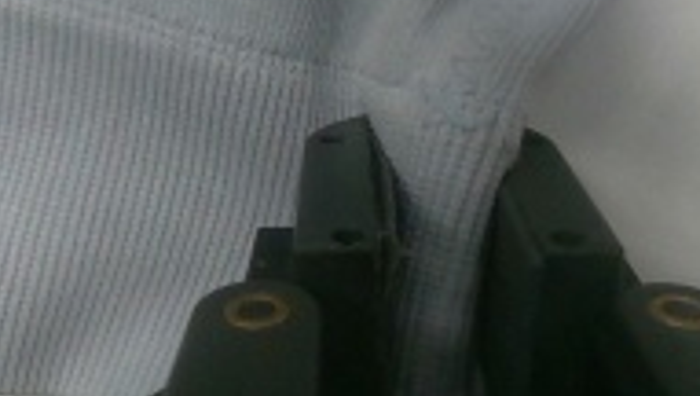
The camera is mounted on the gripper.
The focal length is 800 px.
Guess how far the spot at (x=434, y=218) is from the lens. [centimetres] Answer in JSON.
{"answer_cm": 9.3}
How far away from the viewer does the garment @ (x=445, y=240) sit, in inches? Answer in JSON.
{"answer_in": 3.6}
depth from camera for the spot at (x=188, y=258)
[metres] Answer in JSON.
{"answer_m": 0.121}
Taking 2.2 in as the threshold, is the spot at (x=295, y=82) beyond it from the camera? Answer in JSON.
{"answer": true}
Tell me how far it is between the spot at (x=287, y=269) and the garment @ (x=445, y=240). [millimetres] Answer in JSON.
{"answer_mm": 19}
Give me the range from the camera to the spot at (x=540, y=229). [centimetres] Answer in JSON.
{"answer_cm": 8.0}
